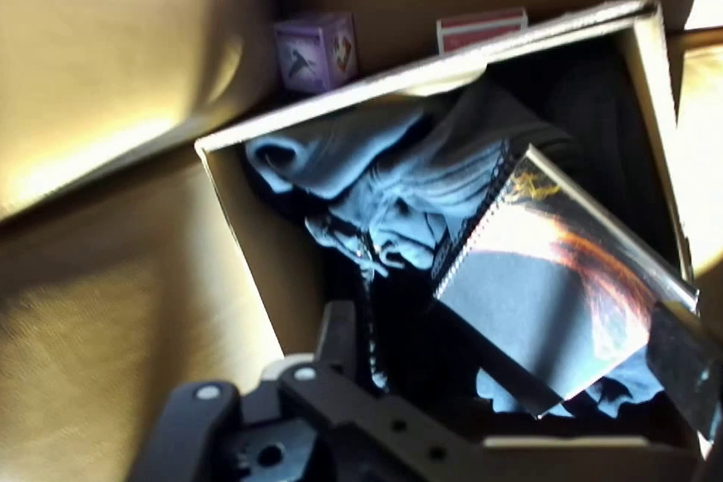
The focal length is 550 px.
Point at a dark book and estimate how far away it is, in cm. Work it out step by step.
Pixel: (550, 277)
Opposite edges: (472, 221), (623, 360)
Span in pixels = sqrt((623 - 472)^2 + (360 - 221)^2) = 205 px
True span: about 15.3 cm
Distance from the camera = focal length * true span / span in pixels = 550 * 15.3 / 205 = 41.0 cm
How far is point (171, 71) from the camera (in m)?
0.38
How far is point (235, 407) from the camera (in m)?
0.10
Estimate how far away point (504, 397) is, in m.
0.54
